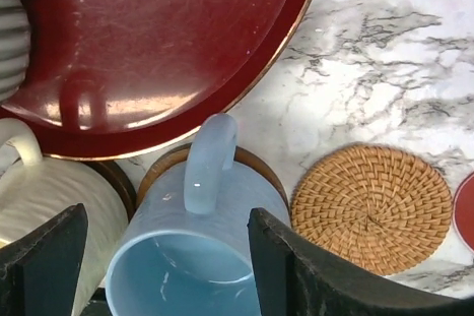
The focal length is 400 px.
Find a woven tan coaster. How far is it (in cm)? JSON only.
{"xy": [374, 204], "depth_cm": 25.8}
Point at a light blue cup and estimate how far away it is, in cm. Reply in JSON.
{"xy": [182, 296], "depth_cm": 26.0}
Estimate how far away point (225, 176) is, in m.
0.239
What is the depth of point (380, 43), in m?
0.224
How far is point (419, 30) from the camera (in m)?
0.218
